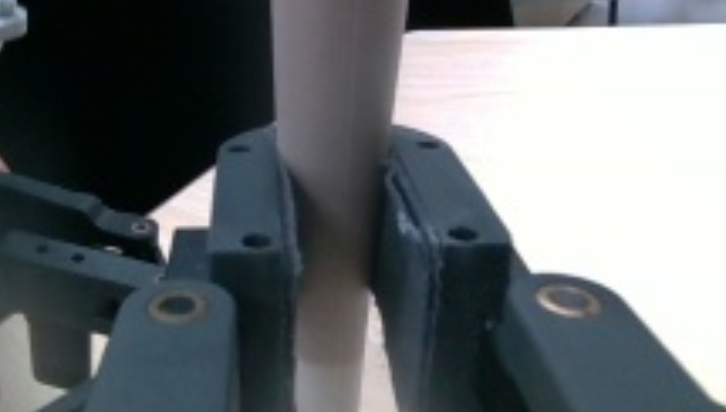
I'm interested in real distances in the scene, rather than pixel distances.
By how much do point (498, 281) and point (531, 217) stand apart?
34.8 centimetres

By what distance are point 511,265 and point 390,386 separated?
269 mm

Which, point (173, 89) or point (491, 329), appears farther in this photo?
point (173, 89)

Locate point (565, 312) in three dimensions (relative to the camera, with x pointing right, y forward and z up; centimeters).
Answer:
(2.0, 7.7, -1.0)

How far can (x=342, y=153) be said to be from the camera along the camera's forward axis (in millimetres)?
91

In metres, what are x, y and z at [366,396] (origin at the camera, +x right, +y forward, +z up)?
(0.000, 0.342, -0.085)

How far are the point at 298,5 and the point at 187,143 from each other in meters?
1.593

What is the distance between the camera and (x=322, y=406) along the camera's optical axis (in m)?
0.136

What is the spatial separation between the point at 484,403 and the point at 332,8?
0.047 m

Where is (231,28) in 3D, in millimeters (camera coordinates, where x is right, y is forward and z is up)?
(-306, 1656, 412)

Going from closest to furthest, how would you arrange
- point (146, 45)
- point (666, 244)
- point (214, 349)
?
point (214, 349)
point (666, 244)
point (146, 45)

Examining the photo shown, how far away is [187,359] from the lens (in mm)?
64

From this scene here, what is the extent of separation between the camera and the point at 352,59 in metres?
0.083

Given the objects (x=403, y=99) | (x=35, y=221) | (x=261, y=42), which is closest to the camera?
(x=35, y=221)

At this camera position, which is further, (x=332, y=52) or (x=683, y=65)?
(x=683, y=65)

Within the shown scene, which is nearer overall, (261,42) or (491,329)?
(491,329)

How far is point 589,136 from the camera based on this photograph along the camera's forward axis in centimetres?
46.8

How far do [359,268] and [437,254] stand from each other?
0.098ft

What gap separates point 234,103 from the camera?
5.560 ft

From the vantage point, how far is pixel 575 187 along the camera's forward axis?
0.431 metres

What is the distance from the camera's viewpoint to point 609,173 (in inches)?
16.95

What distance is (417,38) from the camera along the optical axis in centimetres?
70.9

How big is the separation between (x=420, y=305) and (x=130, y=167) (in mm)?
1525
